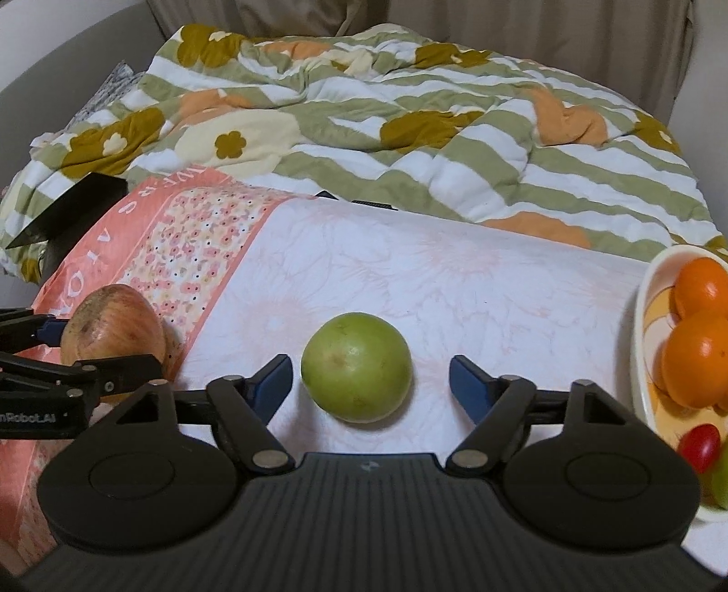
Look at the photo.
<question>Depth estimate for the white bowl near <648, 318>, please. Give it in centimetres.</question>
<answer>17.0</answer>
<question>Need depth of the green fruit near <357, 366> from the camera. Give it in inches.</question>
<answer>5.4</answer>
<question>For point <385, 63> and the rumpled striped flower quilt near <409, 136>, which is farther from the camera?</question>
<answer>point <385, 63></answer>
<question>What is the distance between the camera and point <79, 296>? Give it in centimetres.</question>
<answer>21.7</answer>
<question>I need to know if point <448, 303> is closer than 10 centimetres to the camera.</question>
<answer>no</answer>
